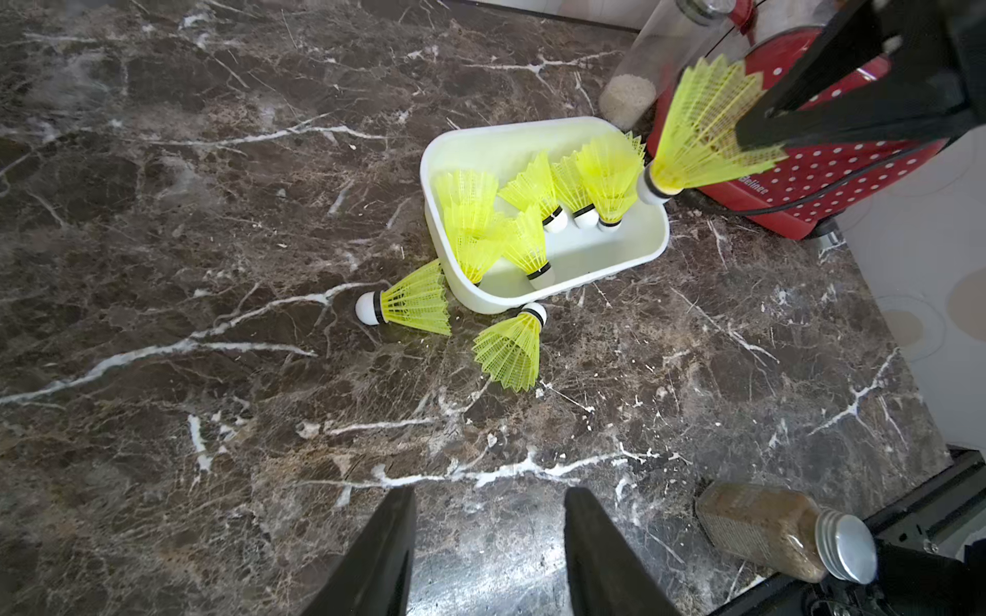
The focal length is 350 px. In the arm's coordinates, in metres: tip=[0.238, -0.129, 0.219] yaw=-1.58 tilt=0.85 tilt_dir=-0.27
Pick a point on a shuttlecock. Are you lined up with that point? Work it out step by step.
Shuttlecock: pixel (412, 304)
Going straight down, the gripper lands at: (416, 462)
Gap right in the picture: about -0.015 m
Gap up in the picture: about 0.114 m
Picture right, in the arm's axes = (cos(yaw), sin(yaw)) = (cos(-1.58), sin(-1.58)) = (-0.009, -1.000)
Picture up, in the arm's axes = (-sin(yaw), cos(yaw)) = (1.000, -0.009)
Move = gap right * picture right + gap up * picture up = -0.015 * (-0.009, -1.000) + 0.114 * (1.000, -0.009) = (0.114, 0.014) m
Target = tip + move = (0.238, -0.129) + (0.114, 0.014) = (0.352, -0.115) m
Length of the move = sqrt(0.114^2 + 0.014^2) = 0.115 m
Lined up (within 0.02 m)? 0.115 >= 0.02, so no
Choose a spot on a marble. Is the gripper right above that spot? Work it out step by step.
Marble: pixel (217, 135)
Going straight down, the gripper lands at: (416, 462)
Gap right in the picture: about -0.198 m
Gap up in the picture: about 0.263 m
Picture right, in the arm's axes = (cos(yaw), sin(yaw)) = (cos(-1.58), sin(-1.58)) = (-0.009, -1.000)
Picture up, in the arm's axes = (-sin(yaw), cos(yaw)) = (1.000, -0.009)
Move = gap right * picture right + gap up * picture up = -0.198 * (-0.009, -1.000) + 0.263 * (1.000, -0.009) = (0.265, 0.196) m
Target = tip + move = (0.238, -0.129) + (0.265, 0.196) = (0.503, 0.067) m
Length of the move = sqrt(0.265^2 + 0.196^2) = 0.330 m
Lined up (within 0.02 m)? 0.330 >= 0.02, so no
